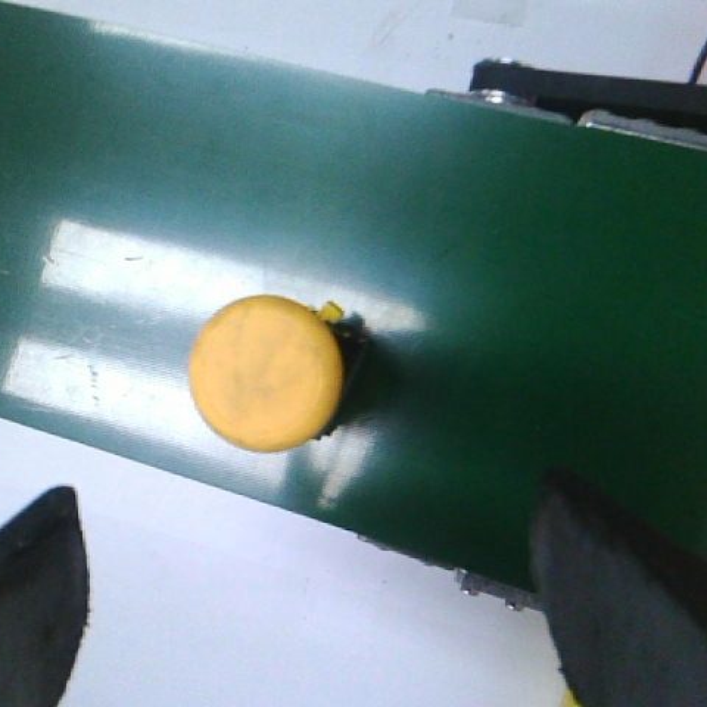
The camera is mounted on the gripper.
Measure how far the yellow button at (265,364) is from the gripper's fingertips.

4.8 cm.

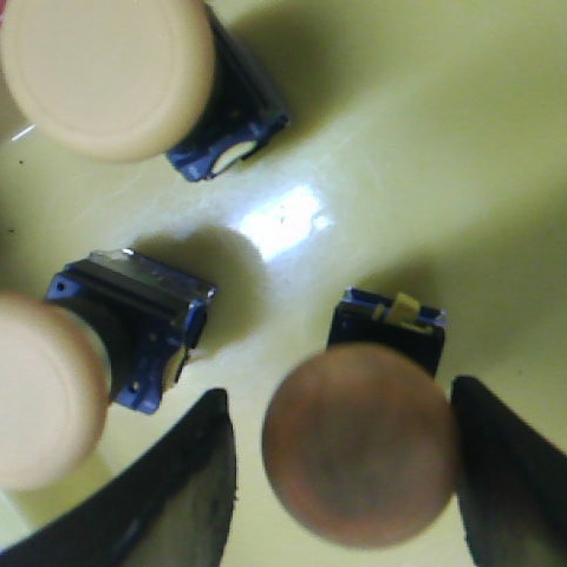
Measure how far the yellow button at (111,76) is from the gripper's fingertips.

8.1 cm.

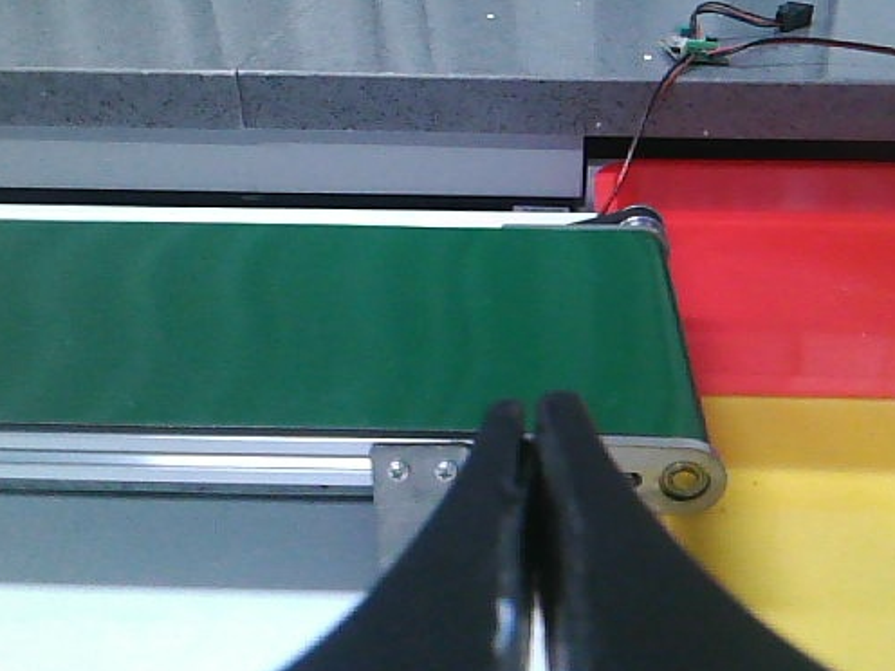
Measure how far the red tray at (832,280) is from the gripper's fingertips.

43.6 cm.

